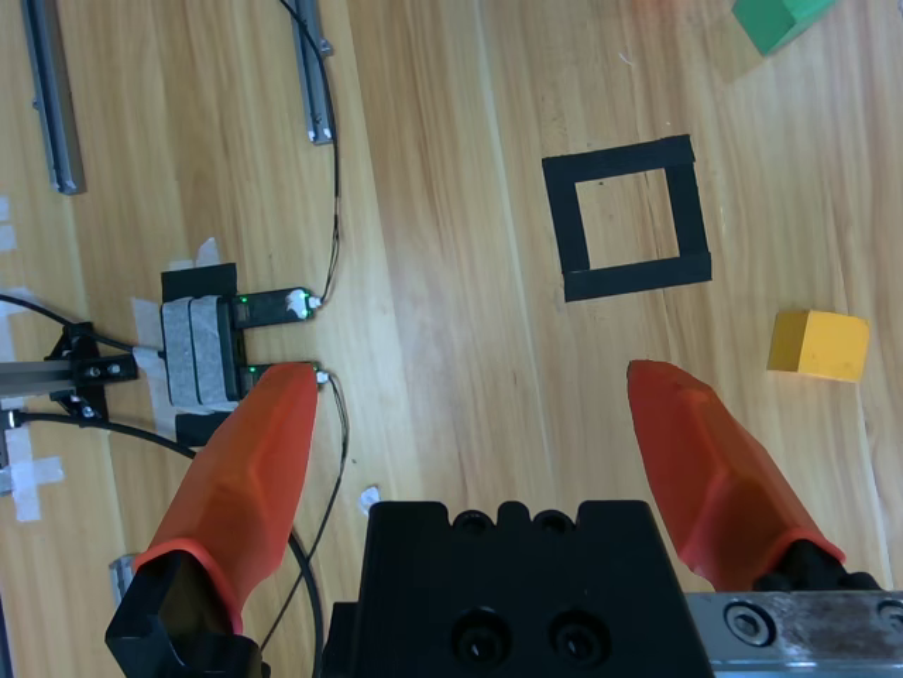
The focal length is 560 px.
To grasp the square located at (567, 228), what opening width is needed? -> About 4.0 inches across.
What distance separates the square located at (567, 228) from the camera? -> Around 15.2 inches.
